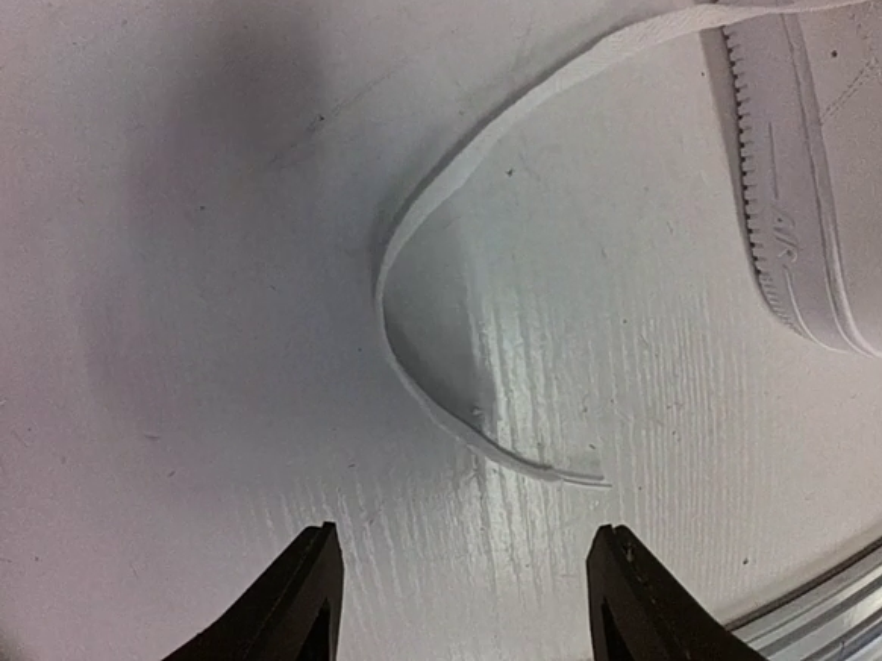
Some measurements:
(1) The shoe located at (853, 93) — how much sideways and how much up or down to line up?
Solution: Right: 9.8 cm, up: 8.9 cm
